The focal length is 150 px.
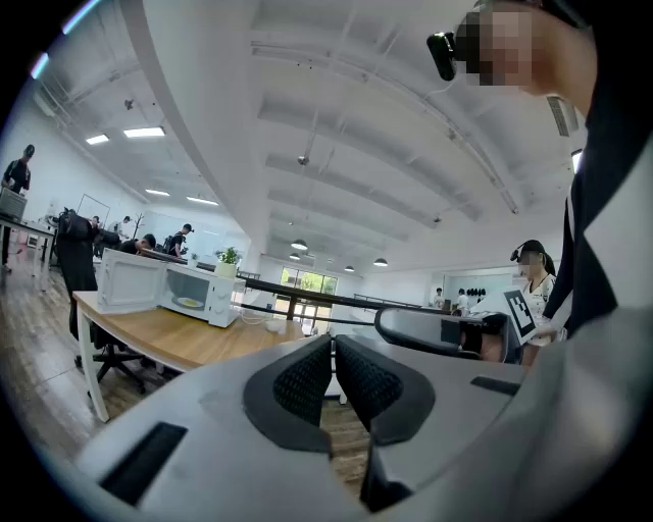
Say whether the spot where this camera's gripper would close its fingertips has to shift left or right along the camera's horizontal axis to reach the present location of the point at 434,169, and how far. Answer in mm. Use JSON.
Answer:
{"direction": "right", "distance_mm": 2149}

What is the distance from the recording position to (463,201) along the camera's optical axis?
300.4 cm

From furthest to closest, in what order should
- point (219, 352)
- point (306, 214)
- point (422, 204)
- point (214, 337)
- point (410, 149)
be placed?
point (306, 214) → point (422, 204) → point (410, 149) → point (214, 337) → point (219, 352)

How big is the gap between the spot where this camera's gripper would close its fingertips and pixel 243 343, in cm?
65.3

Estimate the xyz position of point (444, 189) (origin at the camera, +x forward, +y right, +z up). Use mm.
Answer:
(2901, 2688, 1675)

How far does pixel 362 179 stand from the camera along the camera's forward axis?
341.6cm

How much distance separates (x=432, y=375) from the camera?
0.051 m

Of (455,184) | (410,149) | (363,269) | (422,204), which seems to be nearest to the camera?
(410,149)

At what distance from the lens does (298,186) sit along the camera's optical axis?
153.71 inches

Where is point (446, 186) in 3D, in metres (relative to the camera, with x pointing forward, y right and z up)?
(2.809, 2.683, 1.713)

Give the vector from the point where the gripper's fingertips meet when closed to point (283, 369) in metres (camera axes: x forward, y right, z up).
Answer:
(-0.048, -0.029, 0.002)

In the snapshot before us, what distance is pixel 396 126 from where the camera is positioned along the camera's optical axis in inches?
74.02

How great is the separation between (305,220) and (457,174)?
4576mm

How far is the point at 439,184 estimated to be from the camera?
2.838 meters

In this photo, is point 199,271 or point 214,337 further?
point 199,271

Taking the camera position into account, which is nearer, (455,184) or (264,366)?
(264,366)

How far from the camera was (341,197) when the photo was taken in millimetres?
4126

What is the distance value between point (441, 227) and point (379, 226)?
2.087 meters

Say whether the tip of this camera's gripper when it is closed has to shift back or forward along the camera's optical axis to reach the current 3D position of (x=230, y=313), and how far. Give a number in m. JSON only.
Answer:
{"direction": "forward", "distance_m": 0.566}

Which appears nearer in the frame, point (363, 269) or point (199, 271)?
point (199, 271)

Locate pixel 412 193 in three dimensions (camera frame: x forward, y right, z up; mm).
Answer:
(3417, 2112, 1709)

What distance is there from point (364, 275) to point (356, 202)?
307.5 centimetres

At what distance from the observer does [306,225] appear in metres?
5.623

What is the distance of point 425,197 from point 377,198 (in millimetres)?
1281

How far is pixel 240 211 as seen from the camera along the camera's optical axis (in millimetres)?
3041

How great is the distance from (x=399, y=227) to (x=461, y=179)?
8.898ft

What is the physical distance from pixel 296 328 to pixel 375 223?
15.763 feet
